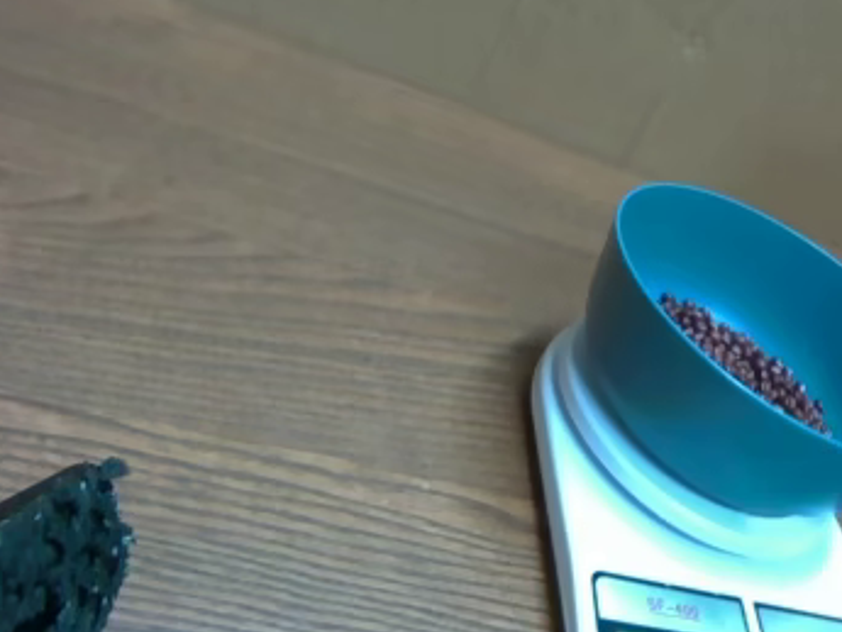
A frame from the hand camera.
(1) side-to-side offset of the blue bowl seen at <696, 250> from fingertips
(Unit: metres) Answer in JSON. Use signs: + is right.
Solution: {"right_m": 0.096}
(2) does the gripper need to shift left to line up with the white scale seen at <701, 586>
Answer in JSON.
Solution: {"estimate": false}
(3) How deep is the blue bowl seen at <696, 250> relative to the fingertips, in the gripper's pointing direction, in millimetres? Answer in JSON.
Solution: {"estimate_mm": 300}
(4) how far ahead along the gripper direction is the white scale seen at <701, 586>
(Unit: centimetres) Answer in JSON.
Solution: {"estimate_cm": 14.3}
